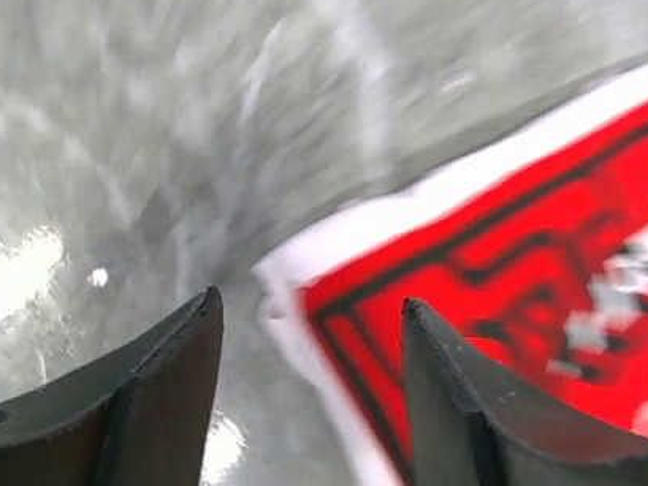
(1) Pick the nearer of the spot at pixel column 593, row 390 and the spot at pixel column 522, row 410. Use a full sentence.
Solution: In this photo, of the spot at pixel column 593, row 390 and the spot at pixel column 522, row 410, the one closer to the camera is the spot at pixel column 522, row 410.
(2) Need to know the nearer one: the spot at pixel column 548, row 5 or the spot at pixel column 168, row 78. Use a full sentence.
Solution: Looking at the spot at pixel column 548, row 5 and the spot at pixel column 168, row 78, the camera sits closer to the spot at pixel column 168, row 78.
(3) Could you estimate how far the spot at pixel column 414, row 152 is from the camera? Use a full sentence.
Solution: In this image, the depth of the spot at pixel column 414, row 152 is roughly 27.7 cm.
(4) What's the distance to the spot at pixel column 463, row 49 from the camera position? Use a full sentence.
Solution: The photo places the spot at pixel column 463, row 49 at a depth of 28.6 cm.
(5) What's the distance between the spot at pixel column 548, row 5 and the spot at pixel column 522, row 410? Use a full sentence.
Solution: A string stretched from the spot at pixel column 548, row 5 to the spot at pixel column 522, row 410 would measure 27.4 cm.
(6) So how far is the spot at pixel column 414, row 152 from the spot at pixel column 168, row 78? Use a full sentence.
Solution: A string stretched from the spot at pixel column 414, row 152 to the spot at pixel column 168, row 78 would measure 11.0 cm.
(7) Does the spot at pixel column 149, row 22 lie beyond 60 cm of the camera?
Solution: nope
